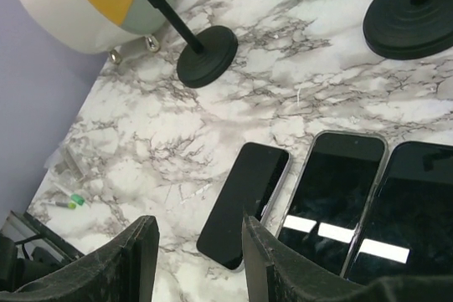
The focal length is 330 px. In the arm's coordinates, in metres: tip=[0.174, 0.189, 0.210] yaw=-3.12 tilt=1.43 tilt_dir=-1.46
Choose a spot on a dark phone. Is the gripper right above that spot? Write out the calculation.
Dark phone: at (419, 225)
Where the gripper would land: (332, 296)
Error right in the image ≈ 0.084 m
Error up in the image ≈ 0.042 m
Image right, in the arm's axes = (cos(yaw), sin(yaw)) = (cos(-3.12), sin(-3.12)) = (-1.000, -0.022)
Image up, in the arm's axes = (-sin(yaw), cos(yaw)) = (0.022, -1.000)
Move = error right * image right + error up * image up = 0.084 * (-1.000, -0.022) + 0.042 * (0.022, -1.000) = (-0.083, -0.044) m
Target = tip + move = (0.174, 0.189) + (-0.083, -0.044) = (0.091, 0.145) m
Length of the move = sqrt((-0.083)^2 + (-0.044)^2) = 0.094 m
Lined up (within 0.02 m)? 0.094 >= 0.02, so no
